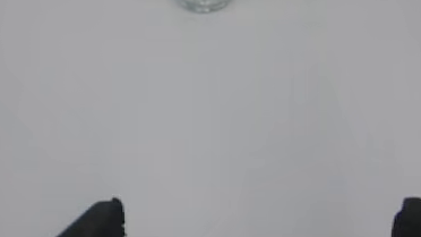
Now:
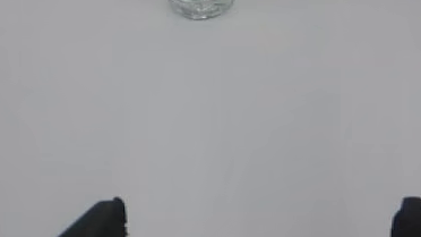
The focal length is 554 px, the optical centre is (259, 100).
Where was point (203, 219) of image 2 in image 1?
[208, 197]
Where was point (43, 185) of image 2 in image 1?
[59, 167]
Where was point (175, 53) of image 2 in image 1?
[181, 45]
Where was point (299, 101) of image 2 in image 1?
[297, 89]
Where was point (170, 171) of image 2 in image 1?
[177, 154]
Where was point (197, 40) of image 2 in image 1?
[201, 32]
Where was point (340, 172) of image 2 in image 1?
[335, 154]
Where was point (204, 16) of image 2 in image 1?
[207, 9]
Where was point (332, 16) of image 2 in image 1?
[328, 9]
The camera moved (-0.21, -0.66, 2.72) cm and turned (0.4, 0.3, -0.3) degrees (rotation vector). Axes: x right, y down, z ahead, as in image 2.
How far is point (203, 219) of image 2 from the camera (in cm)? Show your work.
Same point in image 1: (208, 197)
Lens distortion: small
With the camera's turn undone = (208, 197) rotated by (-0.4, -0.3, 0.3) degrees = (204, 201)
Disparity in y = 201 - 219 = -18 px
Pixels from centre = 201 - 100 = 101 px
Depth = (focal length × move down - pixels from centre × move ahead) / disparity = (554 × (-0.66) - 101 × 2.72) / (-18) = (-365.64 - 274.72) / (-18) = -640.36 / (-18) = 35.6 cm
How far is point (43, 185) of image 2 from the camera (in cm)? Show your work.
Same point in image 1: (59, 167)
Lens distortion: small
With the camera's turn undone = (59, 167) rotated by (-0.4, -0.3, 0.3) degrees = (55, 170)
Disparity in y = 170 - 185 = -15 px
Pixels from centre = 170 - 100 = 70 px
Depth = (focal length × move down - pixels from centre × move ahead) / disparity = (554 × (-0.66) - 70 × 2.72) / (-15) = (-365.64 - 190.4) / (-15) = -556.04 / (-15) = 37.1 cm
